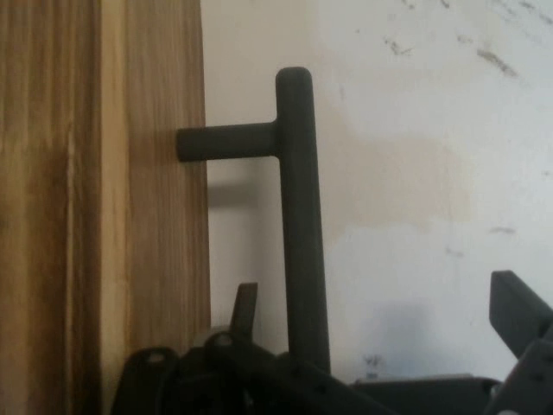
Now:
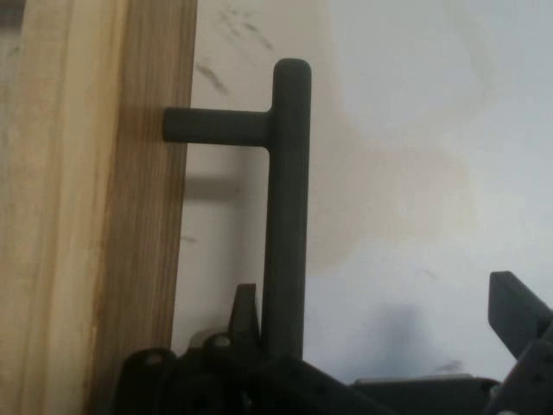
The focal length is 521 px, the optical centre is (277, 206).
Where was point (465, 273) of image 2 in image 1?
out of view
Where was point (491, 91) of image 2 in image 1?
out of view
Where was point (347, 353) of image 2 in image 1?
out of view
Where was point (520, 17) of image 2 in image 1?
out of view
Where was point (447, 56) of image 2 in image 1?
out of view
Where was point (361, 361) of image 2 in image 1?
out of view
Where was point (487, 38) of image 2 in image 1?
out of view
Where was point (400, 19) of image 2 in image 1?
out of view
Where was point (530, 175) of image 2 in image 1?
out of view
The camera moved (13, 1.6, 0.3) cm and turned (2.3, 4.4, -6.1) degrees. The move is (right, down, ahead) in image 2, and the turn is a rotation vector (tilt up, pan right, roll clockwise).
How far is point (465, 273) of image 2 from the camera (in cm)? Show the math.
Match in image 1: out of view, so can't triangulate
Estimated depth ≈ 25.1 cm
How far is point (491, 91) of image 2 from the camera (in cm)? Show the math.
Match in image 1: out of view, so can't triangulate
Estimated depth ≈ 26.9 cm
